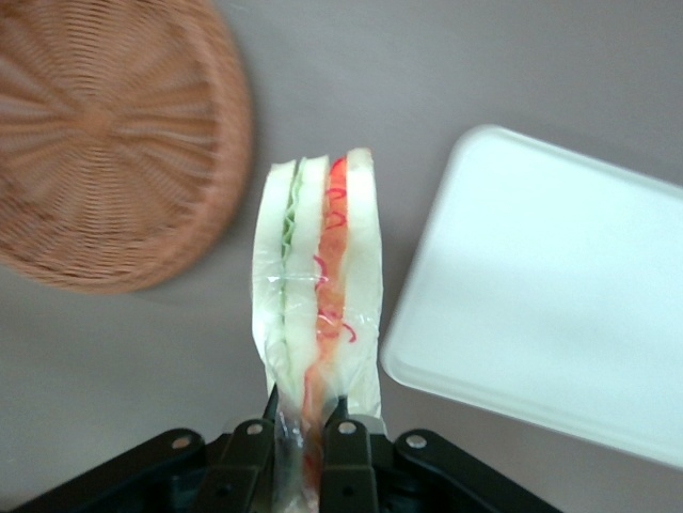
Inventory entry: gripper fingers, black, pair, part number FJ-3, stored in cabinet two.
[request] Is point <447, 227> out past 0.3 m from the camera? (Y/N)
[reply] Y
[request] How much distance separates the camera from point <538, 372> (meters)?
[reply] 0.430
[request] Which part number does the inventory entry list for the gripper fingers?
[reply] Part number FJ-3
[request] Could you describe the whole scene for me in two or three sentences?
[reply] The view looks down on a plain grey surface with a round brown woven basket at the upper left and a white rectangular tray with rounded corners at the right. Between them, a black two-fingered gripper reaches in from the bottom edge and grips a clear-wrapped sandwich with white bread and green and orange-red fillings.
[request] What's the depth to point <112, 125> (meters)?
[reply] 0.369
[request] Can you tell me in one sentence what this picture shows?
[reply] A black gripper holds a plastic-wrapped sandwich above a grey surface, with a round wicker basket on one side and a white tray on the other.
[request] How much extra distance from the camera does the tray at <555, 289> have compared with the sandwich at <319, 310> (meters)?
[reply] 0.264
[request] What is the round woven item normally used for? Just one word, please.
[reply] Holding
